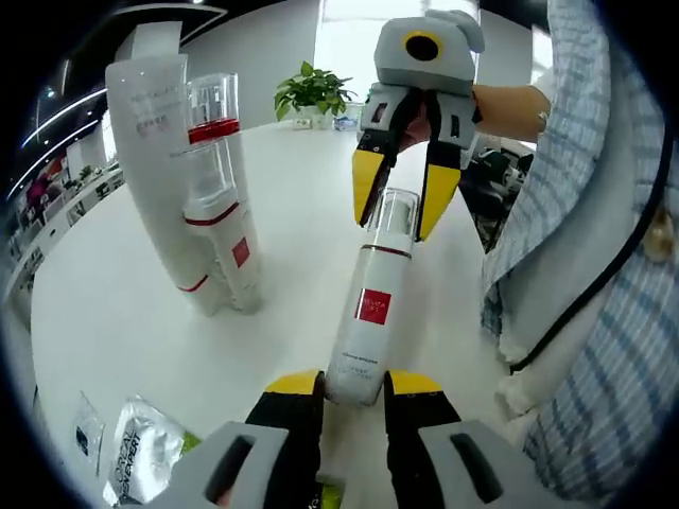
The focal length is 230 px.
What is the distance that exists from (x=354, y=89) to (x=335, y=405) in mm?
2609

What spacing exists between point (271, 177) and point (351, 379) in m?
0.384

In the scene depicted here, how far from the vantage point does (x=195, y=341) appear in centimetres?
13.1

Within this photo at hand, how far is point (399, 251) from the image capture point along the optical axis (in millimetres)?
112

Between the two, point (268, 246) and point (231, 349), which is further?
point (268, 246)

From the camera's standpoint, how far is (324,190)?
12.97 inches

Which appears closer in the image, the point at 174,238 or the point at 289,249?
the point at 174,238

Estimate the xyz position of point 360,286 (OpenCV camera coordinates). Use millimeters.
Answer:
(5, 9, 106)

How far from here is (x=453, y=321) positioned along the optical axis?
16.1 cm

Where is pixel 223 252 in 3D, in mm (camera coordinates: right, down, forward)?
(-73, -9, 115)

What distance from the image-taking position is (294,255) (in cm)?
21.1

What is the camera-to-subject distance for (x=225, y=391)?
0.109 m

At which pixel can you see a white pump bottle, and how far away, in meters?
(373, 308), 0.102 meters

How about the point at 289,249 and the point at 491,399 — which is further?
the point at 289,249

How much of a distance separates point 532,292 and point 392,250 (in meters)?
0.111

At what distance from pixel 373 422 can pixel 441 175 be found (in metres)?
0.149

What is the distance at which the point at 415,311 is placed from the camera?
16.9cm

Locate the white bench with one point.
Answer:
(117,318)

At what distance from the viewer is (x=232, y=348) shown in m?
0.133
